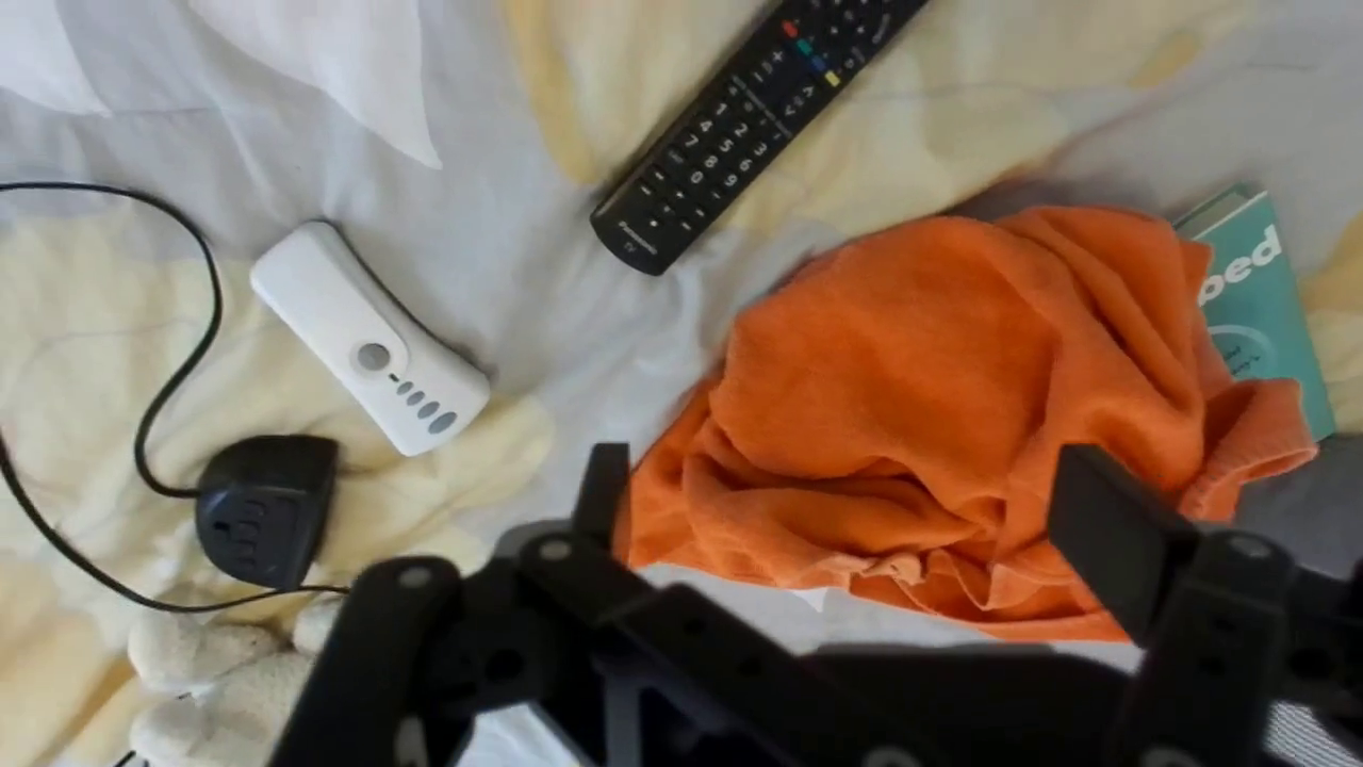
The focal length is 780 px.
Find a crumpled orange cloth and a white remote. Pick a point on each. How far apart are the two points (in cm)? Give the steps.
Crumpled orange cloth: pixel (893, 361), depth ≈ 41.1 cm
White remote: pixel (368, 336), depth ≈ 39.8 cm
Offset in the image plane ≈ 27.1 cm
Depth offset = 41.1 − 39.8 = 1.3 cm
Straight-line distance = √(offset in the image plane² + depth offset²) = √(27.1² + 1.3²) = 27.1 cm
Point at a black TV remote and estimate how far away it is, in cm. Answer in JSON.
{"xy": [744, 139], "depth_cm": 38.7}
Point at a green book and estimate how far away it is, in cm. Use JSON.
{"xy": [1261, 299], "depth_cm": 50.0}
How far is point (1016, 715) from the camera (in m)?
0.085
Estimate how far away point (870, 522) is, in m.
0.414
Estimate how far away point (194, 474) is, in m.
0.443
